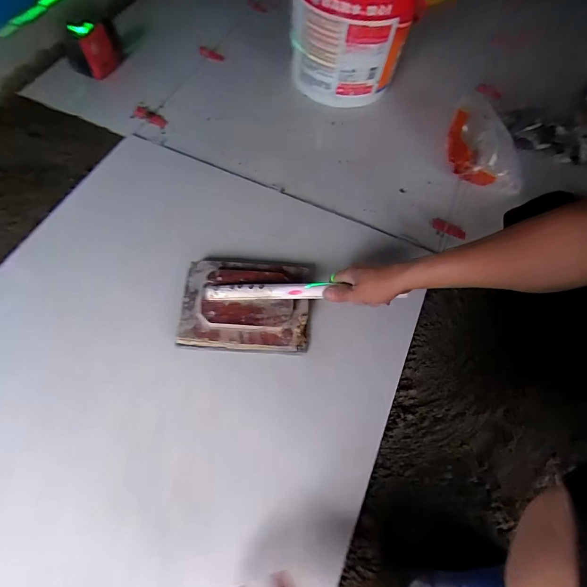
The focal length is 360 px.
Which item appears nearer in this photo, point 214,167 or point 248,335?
point 248,335

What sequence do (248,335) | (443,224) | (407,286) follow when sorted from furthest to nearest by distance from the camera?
(443,224) → (248,335) → (407,286)

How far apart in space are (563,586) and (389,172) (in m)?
0.799

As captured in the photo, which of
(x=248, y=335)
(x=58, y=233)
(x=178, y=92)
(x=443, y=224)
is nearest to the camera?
(x=248, y=335)

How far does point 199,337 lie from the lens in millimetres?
589

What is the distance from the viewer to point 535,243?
421 millimetres

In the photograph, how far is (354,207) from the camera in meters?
0.785

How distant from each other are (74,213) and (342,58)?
0.684 metres

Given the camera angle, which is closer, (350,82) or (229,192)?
(229,192)

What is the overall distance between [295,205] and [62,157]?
1.736 feet

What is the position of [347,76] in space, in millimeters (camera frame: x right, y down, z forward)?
(131, -528, 869)

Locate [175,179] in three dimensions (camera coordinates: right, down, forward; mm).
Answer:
(-252, -245, 767)

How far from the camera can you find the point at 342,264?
2.323ft

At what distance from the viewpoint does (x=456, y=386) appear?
0.633 m

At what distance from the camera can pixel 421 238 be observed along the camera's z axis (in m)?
0.780

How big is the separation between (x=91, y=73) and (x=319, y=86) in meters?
0.561

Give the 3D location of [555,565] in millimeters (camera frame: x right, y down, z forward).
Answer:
(137, 142, 188)

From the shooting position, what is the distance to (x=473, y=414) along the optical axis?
61.7cm

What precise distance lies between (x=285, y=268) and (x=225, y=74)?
0.679 m

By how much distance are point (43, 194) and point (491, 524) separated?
39.64 inches

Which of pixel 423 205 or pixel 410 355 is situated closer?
pixel 410 355

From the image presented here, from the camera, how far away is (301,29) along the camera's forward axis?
799 mm

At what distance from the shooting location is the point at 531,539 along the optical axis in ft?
0.687
